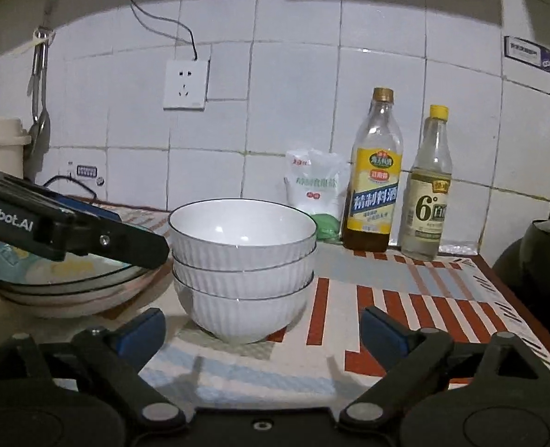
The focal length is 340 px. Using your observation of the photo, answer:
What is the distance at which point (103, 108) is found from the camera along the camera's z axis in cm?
64.0

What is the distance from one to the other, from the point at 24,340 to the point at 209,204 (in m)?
0.25

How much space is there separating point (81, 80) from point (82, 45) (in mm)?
85

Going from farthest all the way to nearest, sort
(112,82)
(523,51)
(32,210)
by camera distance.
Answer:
(112,82), (523,51), (32,210)

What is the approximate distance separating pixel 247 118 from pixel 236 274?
43.0 cm

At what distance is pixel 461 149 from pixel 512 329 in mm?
337

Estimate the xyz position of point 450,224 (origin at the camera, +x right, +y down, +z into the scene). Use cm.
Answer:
(31.9, -0.1, 57.3)

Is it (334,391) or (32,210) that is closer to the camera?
(32,210)

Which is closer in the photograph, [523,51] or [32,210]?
[32,210]

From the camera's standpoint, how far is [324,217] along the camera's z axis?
0.56 metres

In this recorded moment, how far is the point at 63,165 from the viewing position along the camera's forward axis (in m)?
0.69

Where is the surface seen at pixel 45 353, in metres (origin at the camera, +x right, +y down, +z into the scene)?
(-0.059, 0.033, 0.070)

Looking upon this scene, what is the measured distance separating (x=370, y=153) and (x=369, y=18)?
251mm

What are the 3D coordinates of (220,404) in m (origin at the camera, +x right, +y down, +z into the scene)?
(-0.036, 0.122, 0.209)

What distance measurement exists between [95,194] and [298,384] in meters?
0.64

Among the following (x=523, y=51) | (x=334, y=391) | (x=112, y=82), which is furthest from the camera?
(x=112, y=82)

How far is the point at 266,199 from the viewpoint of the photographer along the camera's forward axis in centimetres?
62.6

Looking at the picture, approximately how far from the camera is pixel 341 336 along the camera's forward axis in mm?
301

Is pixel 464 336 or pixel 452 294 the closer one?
pixel 464 336

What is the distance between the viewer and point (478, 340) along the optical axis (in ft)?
0.97

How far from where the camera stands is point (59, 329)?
25.5cm

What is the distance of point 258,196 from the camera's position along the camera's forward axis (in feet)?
2.06

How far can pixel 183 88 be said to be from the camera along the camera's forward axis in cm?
59.6
